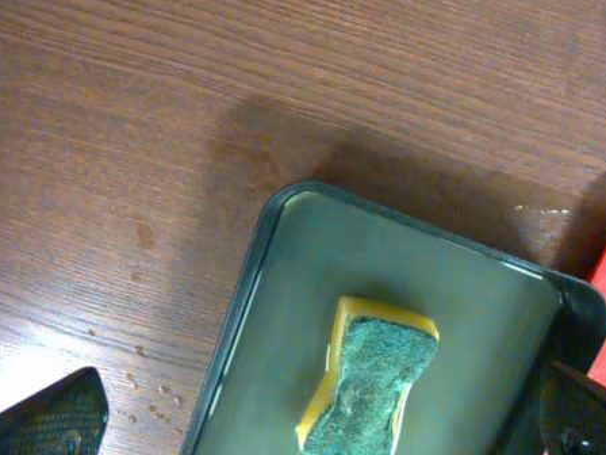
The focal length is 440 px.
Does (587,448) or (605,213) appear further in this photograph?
(605,213)

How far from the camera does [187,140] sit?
0.823 ft

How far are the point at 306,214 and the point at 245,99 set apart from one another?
7.2cm

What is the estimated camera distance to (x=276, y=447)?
27.8 centimetres

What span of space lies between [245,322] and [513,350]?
16.4 cm

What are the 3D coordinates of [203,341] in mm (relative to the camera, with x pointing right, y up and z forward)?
(-60, -70, 270)

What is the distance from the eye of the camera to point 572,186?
245mm

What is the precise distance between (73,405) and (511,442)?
26.9 centimetres

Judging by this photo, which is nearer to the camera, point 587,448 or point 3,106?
point 587,448

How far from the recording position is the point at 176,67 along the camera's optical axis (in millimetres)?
245

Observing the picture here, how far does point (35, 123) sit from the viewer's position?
0.830 feet

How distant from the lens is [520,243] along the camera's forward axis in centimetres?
25.2

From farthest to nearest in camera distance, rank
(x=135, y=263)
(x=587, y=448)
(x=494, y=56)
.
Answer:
(x=135, y=263), (x=494, y=56), (x=587, y=448)

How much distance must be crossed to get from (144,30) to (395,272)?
19.4cm

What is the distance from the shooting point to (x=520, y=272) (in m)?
0.253

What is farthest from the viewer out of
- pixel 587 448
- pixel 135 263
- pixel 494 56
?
pixel 135 263

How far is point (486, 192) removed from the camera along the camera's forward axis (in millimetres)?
248

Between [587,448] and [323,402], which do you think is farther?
[323,402]

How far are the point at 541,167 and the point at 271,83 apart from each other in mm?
160

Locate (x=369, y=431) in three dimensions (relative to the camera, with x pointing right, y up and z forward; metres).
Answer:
(0.037, -0.113, 0.240)

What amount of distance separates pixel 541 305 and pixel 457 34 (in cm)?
16.4

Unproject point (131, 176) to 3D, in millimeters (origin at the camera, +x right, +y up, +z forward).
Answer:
(-97, 29, 255)

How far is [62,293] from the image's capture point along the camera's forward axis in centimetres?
26.9
